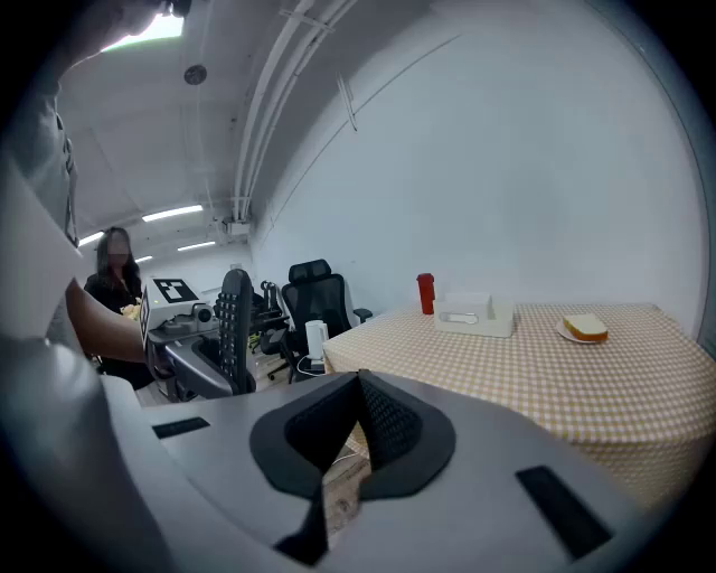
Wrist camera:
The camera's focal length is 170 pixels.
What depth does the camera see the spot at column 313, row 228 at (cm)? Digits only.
169.7
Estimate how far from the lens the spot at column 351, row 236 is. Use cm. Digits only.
127.5
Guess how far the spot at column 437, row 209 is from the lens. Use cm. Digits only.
74.4
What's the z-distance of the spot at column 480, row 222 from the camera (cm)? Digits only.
61.3
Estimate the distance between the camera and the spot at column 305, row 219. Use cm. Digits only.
177.8
